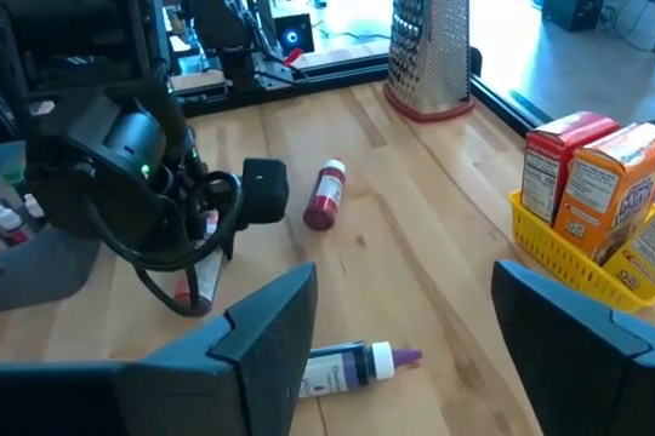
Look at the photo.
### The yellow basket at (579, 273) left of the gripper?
No.

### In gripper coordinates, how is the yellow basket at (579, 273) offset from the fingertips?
Right 16.7cm; down 11.4cm; forward 21.0cm.

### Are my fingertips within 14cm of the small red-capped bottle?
No.

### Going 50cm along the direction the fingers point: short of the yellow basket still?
No.

